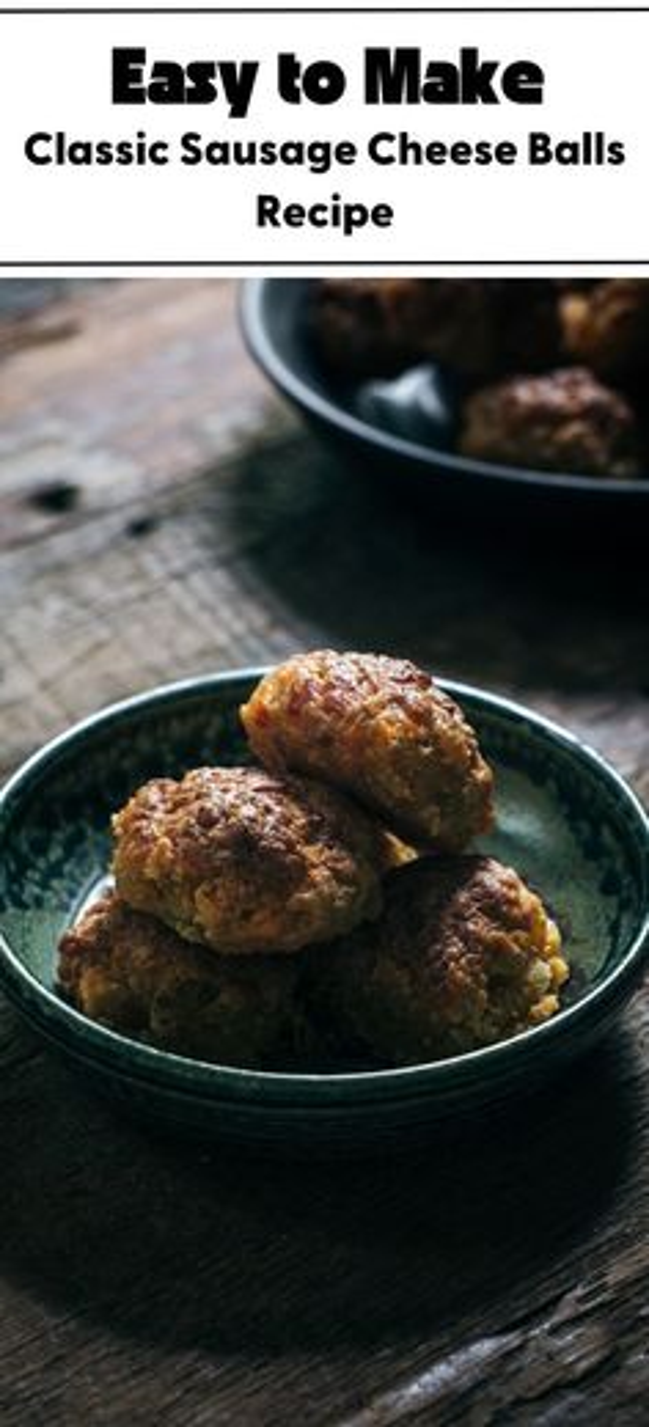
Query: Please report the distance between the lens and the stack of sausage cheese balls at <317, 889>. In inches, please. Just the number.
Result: 24.3
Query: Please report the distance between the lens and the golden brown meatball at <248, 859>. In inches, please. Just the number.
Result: 24.3
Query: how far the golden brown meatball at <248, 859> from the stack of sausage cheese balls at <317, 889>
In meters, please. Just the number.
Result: 0.015
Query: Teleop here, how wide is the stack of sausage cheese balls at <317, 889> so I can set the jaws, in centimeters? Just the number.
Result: 9.2
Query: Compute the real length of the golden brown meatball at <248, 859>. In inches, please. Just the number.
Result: 2.1
